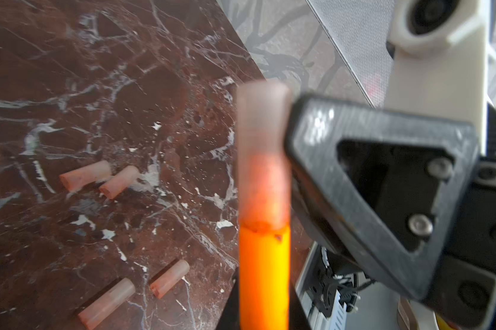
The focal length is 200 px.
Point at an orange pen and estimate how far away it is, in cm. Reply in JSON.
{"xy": [263, 98], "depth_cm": 4.7}
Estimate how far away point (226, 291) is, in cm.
24.9
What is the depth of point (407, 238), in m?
0.074
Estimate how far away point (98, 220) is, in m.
0.191
